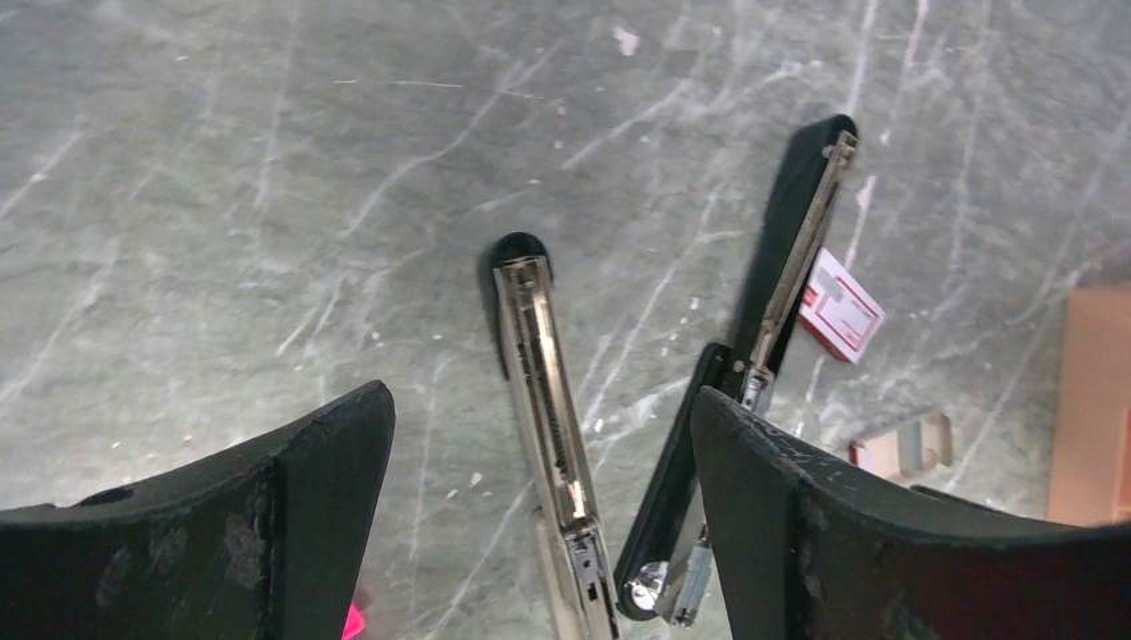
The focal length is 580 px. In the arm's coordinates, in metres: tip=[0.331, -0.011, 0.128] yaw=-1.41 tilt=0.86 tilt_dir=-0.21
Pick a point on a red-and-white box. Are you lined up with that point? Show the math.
Red-and-white box: pixel (842, 314)
Spot straight below the gripper: (445, 335)
Gap right in the picture ≈ 0.230 m
Gap up in the picture ≈ 0.006 m
Picture right, in the arm's axes = (cos(yaw), sin(yaw)) = (cos(-1.41), sin(-1.41)) = (0.160, -0.987)
Picture up, in the arm's axes = (-sin(yaw), cos(yaw)) = (0.987, 0.160)
Move = gap right · picture right + gap up · picture up = 0.230 · (0.160, -0.987) + 0.006 · (0.987, 0.160) = (0.043, -0.226) m
Goal = tip + move = (0.331, -0.011) + (0.043, -0.226) = (0.374, -0.237) m
Distance to move = √(0.043² + (-0.226)²) = 0.230 m
Lined up (within 0.02 m)? 0.230 ≥ 0.02, so no
